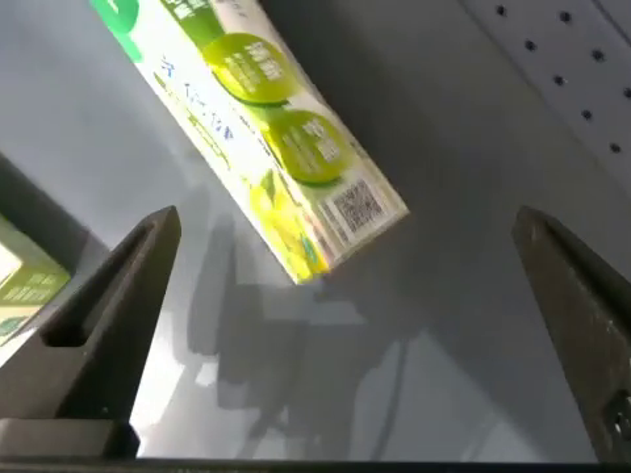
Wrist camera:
Camera-to-spot at pixel column 8, row 26 range?

18.9 centimetres.

Could you estimate how far the spot at pixel column 387, row 185 is from the camera?

Around 16.4 centimetres.

Estimate the camera's range to the spot at pixel column 619, row 129.

Depth: 23.1 centimetres.

Report the depth value at the spot at pixel column 186, row 294.

I'd estimate 18.1 centimetres.

Between the spot at pixel column 489, row 394 and the spot at pixel column 228, row 452, which is nearer the lens?

The nearer one is the spot at pixel column 228, row 452.

How far away from the viewer does the spot at pixel column 159, row 141 sit?

Around 19.1 centimetres.

Estimate how far the spot at pixel column 489, row 394 lies from the spot at pixel column 387, row 185 in the physical scene.

Roughly 12.5 centimetres.

